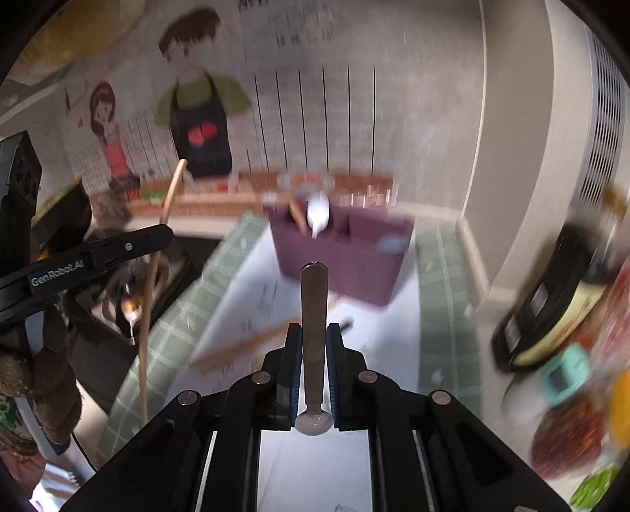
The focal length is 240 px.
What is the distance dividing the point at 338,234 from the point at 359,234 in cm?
3.2

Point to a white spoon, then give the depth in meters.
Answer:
[317, 212], 0.350 meters

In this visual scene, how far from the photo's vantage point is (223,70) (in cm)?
31.5

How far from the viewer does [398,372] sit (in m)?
0.264

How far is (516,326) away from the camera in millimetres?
209

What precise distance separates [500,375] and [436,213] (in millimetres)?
311

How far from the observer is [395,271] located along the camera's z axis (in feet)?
0.936

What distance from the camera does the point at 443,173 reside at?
1.191 ft

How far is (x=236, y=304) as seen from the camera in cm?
35.9

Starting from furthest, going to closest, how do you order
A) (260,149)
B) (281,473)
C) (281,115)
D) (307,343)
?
(260,149) → (281,115) → (281,473) → (307,343)

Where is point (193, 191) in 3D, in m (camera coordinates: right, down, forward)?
(-0.300, -0.191, 0.533)

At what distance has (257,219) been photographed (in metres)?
0.507

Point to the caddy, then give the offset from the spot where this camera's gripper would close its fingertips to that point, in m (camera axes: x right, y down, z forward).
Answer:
[342, 256], offset (0.035, -0.050, 0.171)

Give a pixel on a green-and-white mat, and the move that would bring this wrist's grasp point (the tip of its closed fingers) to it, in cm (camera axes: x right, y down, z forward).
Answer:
(449, 315), offset (19.2, 3.2, 17.5)

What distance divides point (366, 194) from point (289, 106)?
215 millimetres

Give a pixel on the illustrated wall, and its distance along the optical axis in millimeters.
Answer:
[196,117], 394 millimeters

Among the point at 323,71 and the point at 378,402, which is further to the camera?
the point at 323,71

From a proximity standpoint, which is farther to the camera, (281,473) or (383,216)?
(383,216)

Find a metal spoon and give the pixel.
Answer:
(314, 303)

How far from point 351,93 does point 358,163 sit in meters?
0.128

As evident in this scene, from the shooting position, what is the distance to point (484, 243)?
0.299 m

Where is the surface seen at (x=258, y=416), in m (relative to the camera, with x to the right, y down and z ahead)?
(-0.016, 0.044, 0.060)
